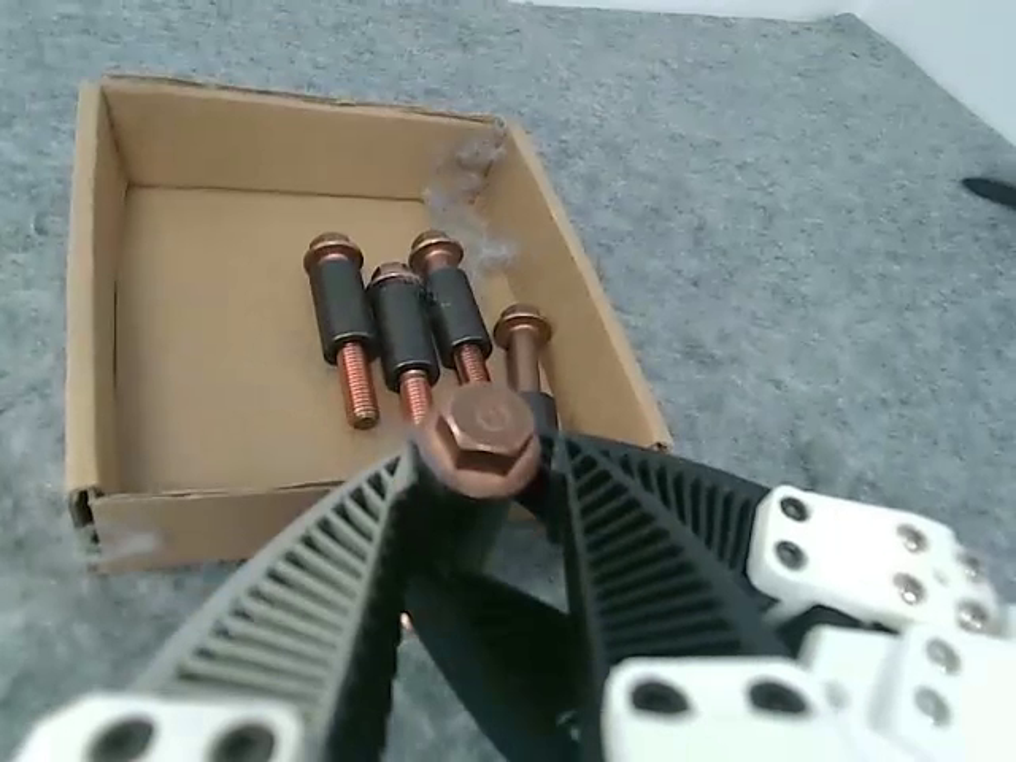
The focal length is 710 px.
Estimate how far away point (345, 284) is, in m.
0.24
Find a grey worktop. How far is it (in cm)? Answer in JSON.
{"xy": [762, 191], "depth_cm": 41.3}
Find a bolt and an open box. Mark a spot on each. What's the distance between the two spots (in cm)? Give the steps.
Bolt: pixel (484, 440), depth ≈ 10.8 cm
Open box: pixel (96, 318), depth ≈ 18.3 cm
Difference in the image plane ≈ 10.4 cm
Depth difference = 18.3 − 10.8 = 7.5 cm
Distance = √(difference in the image plane² + depth difference²) = √(10.4² + 7.5²) = 12.8 cm
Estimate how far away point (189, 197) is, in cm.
26.5
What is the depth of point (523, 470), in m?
0.11
